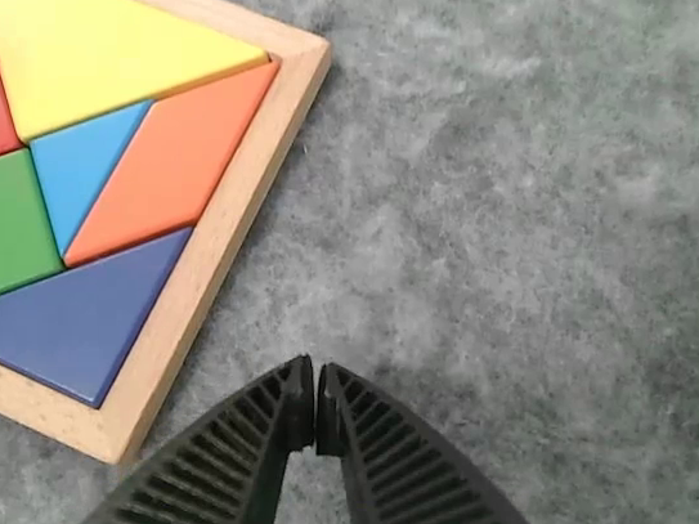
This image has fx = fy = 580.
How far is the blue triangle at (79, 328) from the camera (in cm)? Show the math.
Actual size ≈ 3.1 cm
Opposite edges: (60, 275), (104, 395)
Size in pixels = sqrt((104 - 60)^2 + (395 - 275)^2) = 128 px
Depth = focal length * actual size / size in pixels = 580 * 3.1 / 128 = 14.0 cm
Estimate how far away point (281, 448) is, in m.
0.11
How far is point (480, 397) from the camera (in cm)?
14.2
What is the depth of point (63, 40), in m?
0.16
